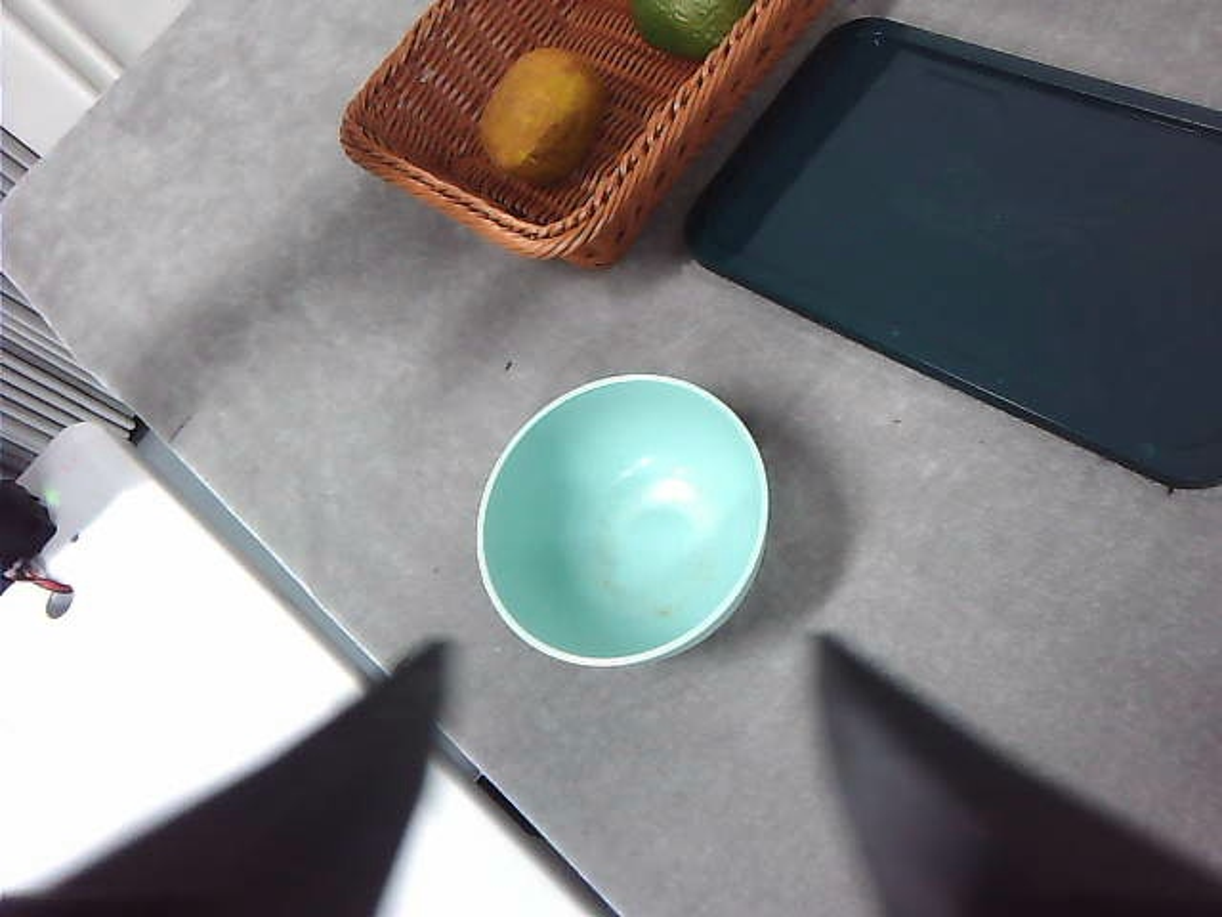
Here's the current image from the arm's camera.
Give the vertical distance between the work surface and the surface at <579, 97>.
It's 41 millimetres up.
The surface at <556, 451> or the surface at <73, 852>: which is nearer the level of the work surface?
The surface at <73, 852> is lower.
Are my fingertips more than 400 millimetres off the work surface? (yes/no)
No
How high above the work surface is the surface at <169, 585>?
Its height is 0 millimetres.
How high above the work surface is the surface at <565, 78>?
It's 48 millimetres up.
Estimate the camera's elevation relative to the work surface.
It's 352 millimetres up.
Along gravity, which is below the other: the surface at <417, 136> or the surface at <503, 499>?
It's the surface at <417, 136>.
